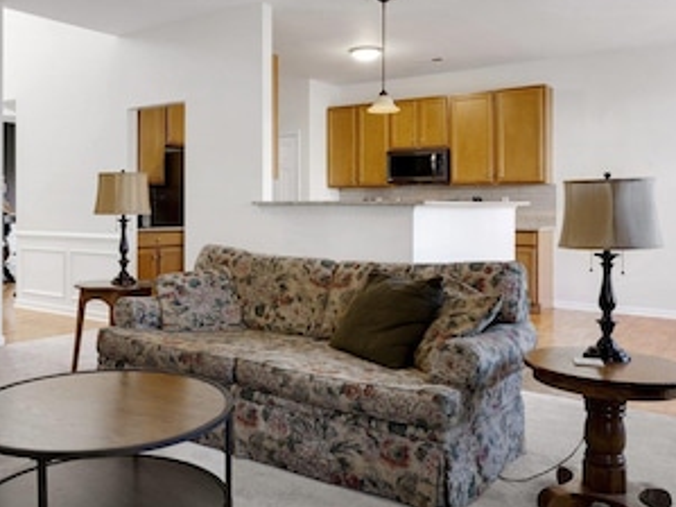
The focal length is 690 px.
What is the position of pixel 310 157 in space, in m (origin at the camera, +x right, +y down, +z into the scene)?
(-0.36, -1.17, 8.33)

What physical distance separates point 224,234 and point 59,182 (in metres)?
2.21

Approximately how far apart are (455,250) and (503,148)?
260 centimetres

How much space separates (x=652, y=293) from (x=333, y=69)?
3916mm

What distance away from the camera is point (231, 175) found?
5236mm

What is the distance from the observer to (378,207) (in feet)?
15.4

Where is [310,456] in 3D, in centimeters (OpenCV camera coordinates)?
(-12, 79, 274)

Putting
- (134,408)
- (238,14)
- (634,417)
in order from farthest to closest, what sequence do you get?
1. (238,14)
2. (634,417)
3. (134,408)

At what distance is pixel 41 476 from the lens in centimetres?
170

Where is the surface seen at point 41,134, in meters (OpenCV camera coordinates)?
(-2.96, -1.19, 6.52)

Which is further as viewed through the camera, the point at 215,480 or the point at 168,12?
the point at 168,12

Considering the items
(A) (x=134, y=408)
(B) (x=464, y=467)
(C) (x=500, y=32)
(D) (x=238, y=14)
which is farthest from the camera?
(C) (x=500, y=32)

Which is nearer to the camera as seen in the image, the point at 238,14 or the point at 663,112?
the point at 238,14

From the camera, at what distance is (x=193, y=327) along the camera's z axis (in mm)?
3586

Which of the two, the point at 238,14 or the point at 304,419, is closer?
the point at 304,419

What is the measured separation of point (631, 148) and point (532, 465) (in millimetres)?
4901

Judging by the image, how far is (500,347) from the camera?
107 inches

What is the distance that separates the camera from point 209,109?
5319 mm

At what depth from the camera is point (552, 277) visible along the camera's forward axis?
24.6ft

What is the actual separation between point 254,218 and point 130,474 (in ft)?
9.69

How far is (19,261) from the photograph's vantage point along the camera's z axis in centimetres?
677

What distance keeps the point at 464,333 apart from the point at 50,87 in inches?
208

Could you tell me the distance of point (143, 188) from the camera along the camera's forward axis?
4504 millimetres
